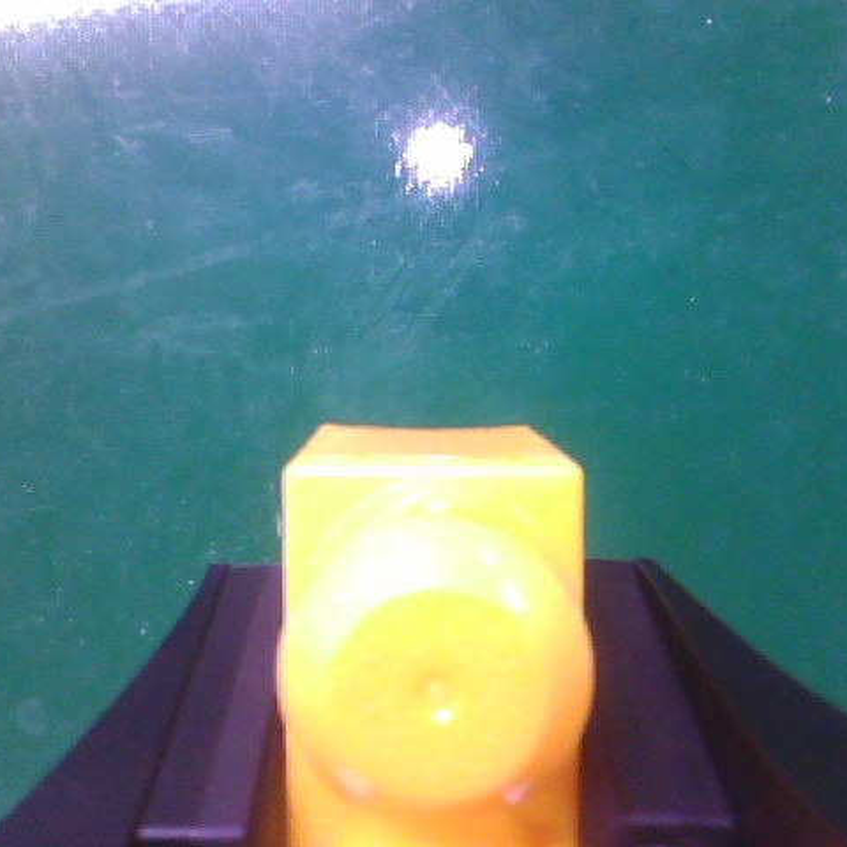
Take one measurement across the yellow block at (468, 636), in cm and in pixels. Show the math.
Real size ≈ 2.8 cm
Edge pixels: (283, 636), (588, 636)
Size in pixels = 588 − 283 = 305 px
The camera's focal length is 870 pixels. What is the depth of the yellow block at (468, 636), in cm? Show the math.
Distance from the camera = focal length × real size ÷ size in pixels = 870 × 2.8 ÷ 305 = 8.0 cm
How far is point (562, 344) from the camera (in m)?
0.235
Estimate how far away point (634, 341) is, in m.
0.235
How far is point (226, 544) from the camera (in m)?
0.228
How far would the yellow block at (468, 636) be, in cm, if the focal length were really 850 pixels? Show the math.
Distance from the camera = focal length × real size ÷ size in pixels = 850 × 2.8 ÷ 305 = 7.8 cm
